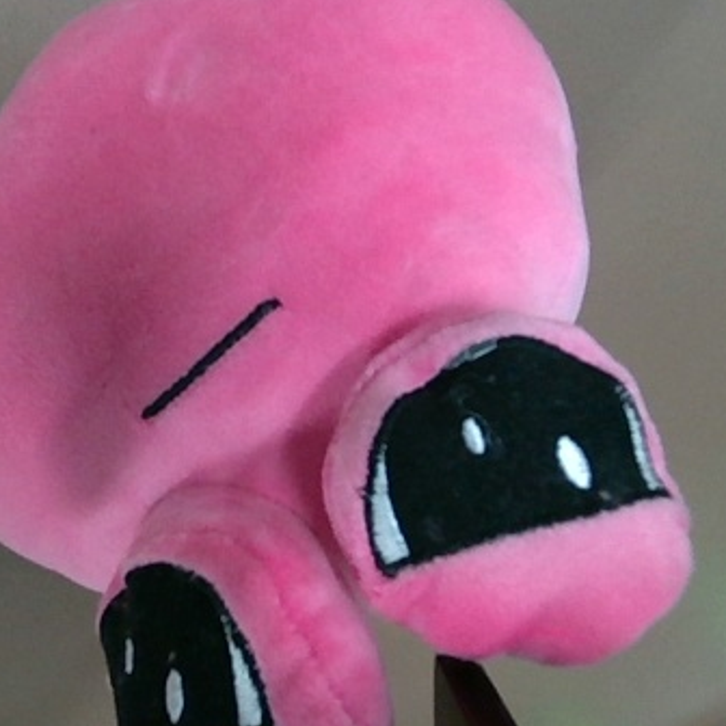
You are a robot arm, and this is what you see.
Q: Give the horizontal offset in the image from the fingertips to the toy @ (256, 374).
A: right 0.5 inches
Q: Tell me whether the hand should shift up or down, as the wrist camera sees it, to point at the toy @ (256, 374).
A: up
